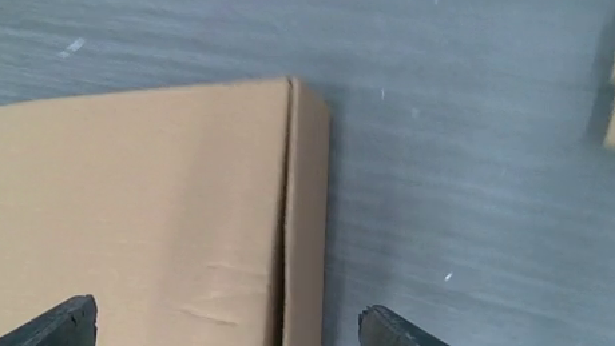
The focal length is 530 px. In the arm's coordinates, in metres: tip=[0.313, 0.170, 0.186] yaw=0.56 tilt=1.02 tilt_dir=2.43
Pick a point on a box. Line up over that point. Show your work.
Box: at (173, 203)
Where the gripper would land: (352, 302)
Offset right in the image ≈ -0.077 m
Offset up in the image ≈ 0.051 m
Image right, in the arm's axes = (cos(yaw), sin(yaw)) = (cos(0.56), sin(0.56)) = (0.847, 0.531)
Image up, in the arm's axes = (-sin(yaw), cos(yaw)) = (-0.531, 0.847)
Move = offset right · image right + offset up · image up = -0.077 · (0.847, 0.531) + 0.051 · (-0.531, 0.847) = (-0.092, 0.002) m
New position = tip + move = (0.313, 0.170) + (-0.092, 0.002) = (0.221, 0.172) m
Length of the move = √((-0.092)² + 0.002²) = 0.092 m
Lined up already (within 0.02 m)? 0.092 ≥ 0.02, so no
